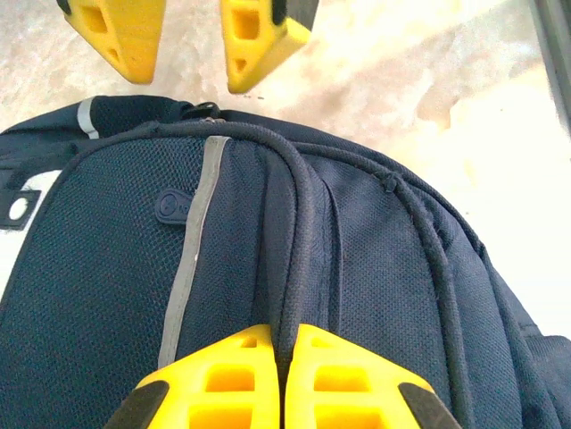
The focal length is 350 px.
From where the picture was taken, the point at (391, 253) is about 11.3 cm away.
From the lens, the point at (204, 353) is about 7.5 cm away.
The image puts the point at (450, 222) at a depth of 12.2 cm.
